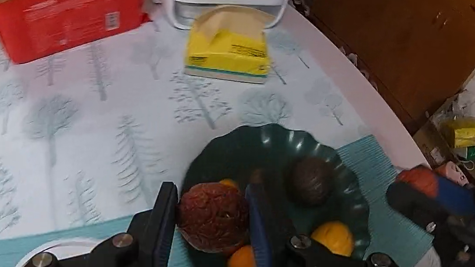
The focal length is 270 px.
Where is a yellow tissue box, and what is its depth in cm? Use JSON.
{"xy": [226, 46], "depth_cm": 40.7}
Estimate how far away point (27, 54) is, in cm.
39.9
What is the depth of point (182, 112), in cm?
38.8
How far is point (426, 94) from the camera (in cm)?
127.9
